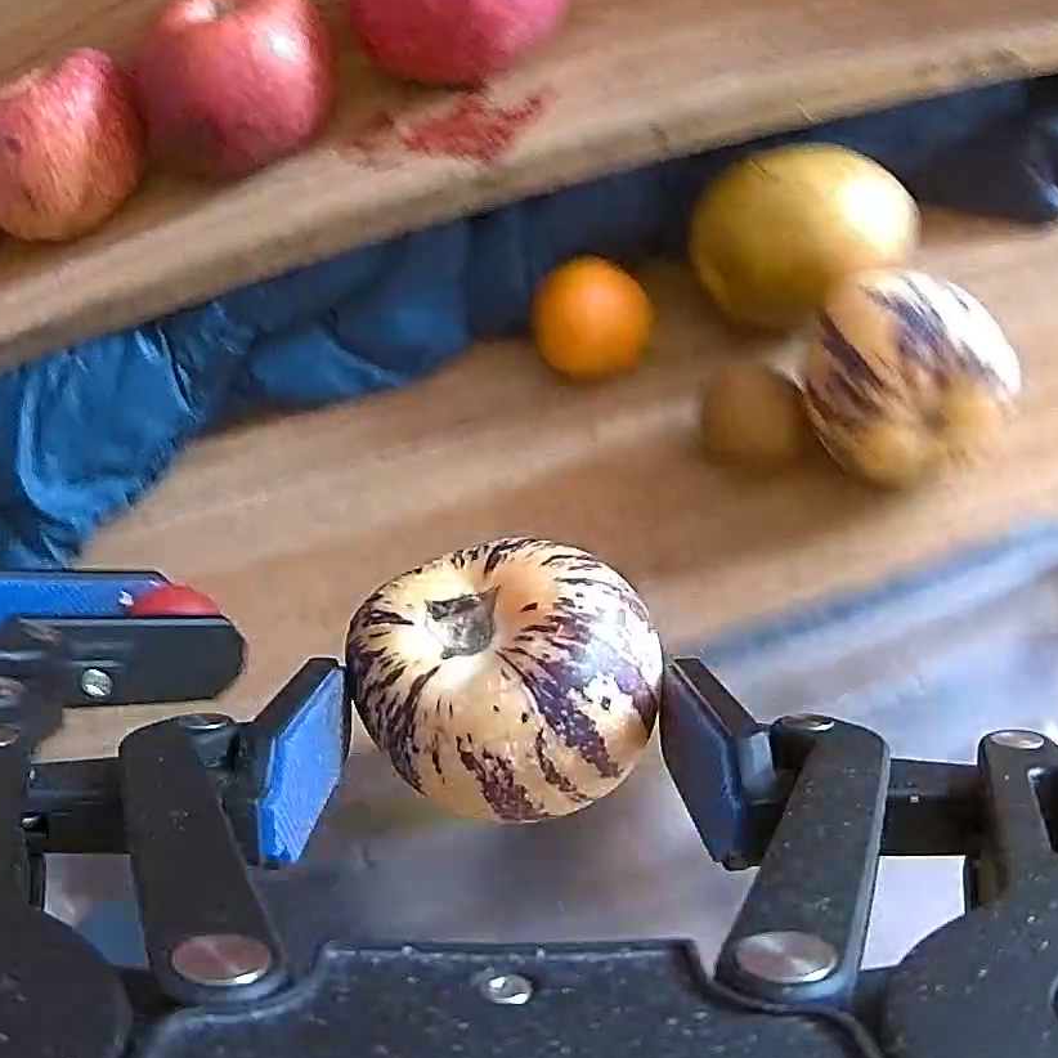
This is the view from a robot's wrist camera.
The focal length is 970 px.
Which is true of the green-yellow round fruit at (805, 215) compared with the striped round fruit at (505, 668): it is farther from the camera, or it is closer to the camera? Answer: Farther.
Left or right: which way does the green-yellow round fruit at (805, 215) travel to reach the striped round fruit at (505, 668) in this shot? Answer: Left.
Against the striped round fruit at (505, 668), is the red stain farther from or nearer to the camera? Reply farther or closer. Answer: Farther.
Is the striped round fruit at (505, 668) too wide to be grasped by fingers that can open only to 9.9 centimetres? Reply YES or NO. Answer: NO.
If the red stain stays put, which way does the green-yellow round fruit at (805, 215) go to reach it, right or left? Answer: Left.
To place the green-yellow round fruit at (805, 215) at the striped round fruit at (505, 668), would a person move it down or up in the picture? Answer: Down.
